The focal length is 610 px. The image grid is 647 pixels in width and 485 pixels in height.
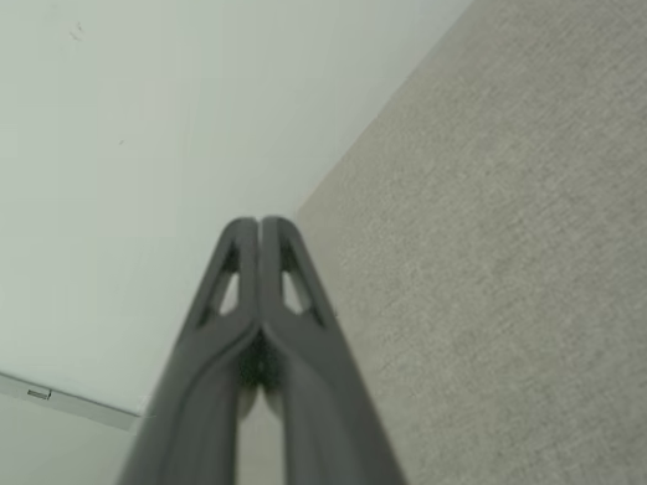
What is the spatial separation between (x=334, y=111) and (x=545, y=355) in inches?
17.99

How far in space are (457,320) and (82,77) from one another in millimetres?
502

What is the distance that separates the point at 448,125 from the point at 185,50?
345 millimetres

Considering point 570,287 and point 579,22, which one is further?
point 579,22

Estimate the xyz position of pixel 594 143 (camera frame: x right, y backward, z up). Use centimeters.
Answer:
(10.5, -24.8, 3.9)

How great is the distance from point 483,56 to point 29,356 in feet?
2.761

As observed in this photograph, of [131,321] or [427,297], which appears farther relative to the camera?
[131,321]

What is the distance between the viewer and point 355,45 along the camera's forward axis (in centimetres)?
59.5

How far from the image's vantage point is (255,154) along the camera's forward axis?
68.0 centimetres

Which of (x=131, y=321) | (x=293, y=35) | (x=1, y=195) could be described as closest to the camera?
(x=293, y=35)

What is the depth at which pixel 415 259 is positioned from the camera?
1.062ft

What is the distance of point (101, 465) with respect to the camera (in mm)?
1013

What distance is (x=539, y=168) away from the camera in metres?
0.270

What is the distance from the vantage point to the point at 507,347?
246mm

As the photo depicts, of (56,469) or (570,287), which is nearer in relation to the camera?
(570,287)

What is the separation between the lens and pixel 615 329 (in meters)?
0.210

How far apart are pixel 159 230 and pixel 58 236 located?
0.135 meters

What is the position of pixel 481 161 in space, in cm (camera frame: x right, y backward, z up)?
(7.7, -31.0, 4.1)

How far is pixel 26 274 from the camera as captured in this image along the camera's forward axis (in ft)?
2.630

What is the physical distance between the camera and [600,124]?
250 mm

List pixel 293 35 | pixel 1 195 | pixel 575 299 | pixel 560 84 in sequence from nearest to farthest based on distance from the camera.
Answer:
pixel 575 299 < pixel 560 84 < pixel 293 35 < pixel 1 195

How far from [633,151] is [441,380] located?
11.8 centimetres

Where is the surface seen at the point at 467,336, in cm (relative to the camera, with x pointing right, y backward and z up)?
(6.0, -26.7, -3.9)
